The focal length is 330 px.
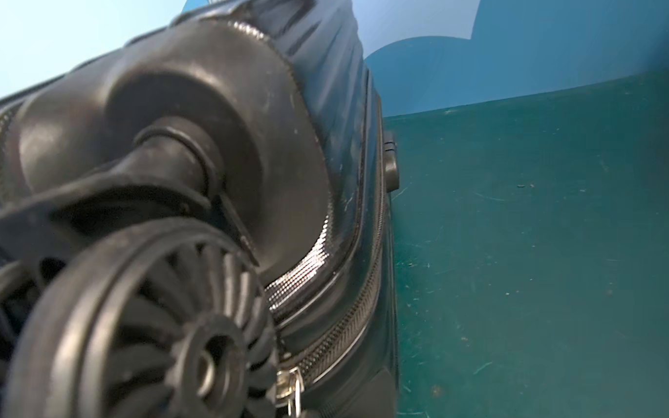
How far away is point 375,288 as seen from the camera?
0.449 ft

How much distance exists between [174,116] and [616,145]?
0.398 metres

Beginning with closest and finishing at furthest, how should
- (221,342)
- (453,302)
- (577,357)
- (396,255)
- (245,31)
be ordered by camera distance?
(221,342), (245,31), (577,357), (453,302), (396,255)

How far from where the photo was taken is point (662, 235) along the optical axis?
25.1 cm

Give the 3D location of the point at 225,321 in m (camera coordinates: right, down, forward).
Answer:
(-0.026, 0.025, 0.075)

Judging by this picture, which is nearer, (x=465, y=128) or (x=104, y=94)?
(x=104, y=94)

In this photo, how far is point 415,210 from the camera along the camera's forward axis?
1.088 feet

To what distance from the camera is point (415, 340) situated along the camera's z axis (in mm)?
230

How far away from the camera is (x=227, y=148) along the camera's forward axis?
0.092 metres

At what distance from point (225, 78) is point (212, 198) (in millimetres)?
32

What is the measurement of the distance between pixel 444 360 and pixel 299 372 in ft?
0.467

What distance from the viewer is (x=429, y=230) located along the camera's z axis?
12.08 inches

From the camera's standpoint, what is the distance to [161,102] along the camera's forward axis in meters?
0.088

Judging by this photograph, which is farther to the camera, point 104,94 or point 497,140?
point 497,140

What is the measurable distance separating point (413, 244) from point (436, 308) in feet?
0.213

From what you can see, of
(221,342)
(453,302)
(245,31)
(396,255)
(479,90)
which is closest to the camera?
(221,342)

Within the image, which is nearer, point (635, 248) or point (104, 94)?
point (104, 94)

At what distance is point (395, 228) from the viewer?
1.053 ft

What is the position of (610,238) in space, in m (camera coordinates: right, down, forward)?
(0.198, 0.020, 0.259)

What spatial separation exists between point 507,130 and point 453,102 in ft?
0.414

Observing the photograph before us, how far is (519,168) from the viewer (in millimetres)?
345

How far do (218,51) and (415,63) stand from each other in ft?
1.509

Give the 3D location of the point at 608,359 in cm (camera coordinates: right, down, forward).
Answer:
(15.2, 7.9, 19.9)
